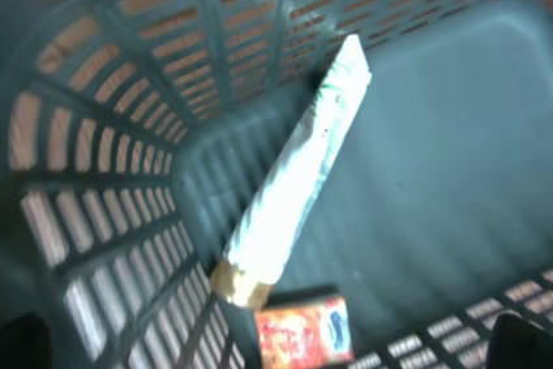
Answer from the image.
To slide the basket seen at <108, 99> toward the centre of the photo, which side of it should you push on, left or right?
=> Left.
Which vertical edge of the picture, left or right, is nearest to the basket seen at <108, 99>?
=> Left.
